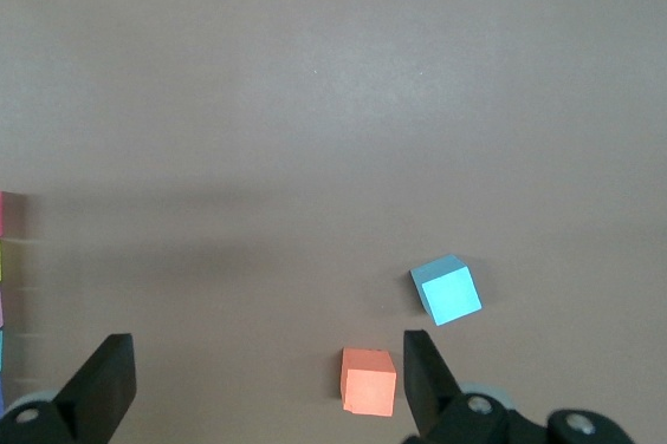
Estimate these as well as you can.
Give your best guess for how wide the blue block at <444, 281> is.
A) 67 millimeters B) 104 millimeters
A
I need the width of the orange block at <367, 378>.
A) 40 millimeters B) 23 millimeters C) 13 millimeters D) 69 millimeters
D
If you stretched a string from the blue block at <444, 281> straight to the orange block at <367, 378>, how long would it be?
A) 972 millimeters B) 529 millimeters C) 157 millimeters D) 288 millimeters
C
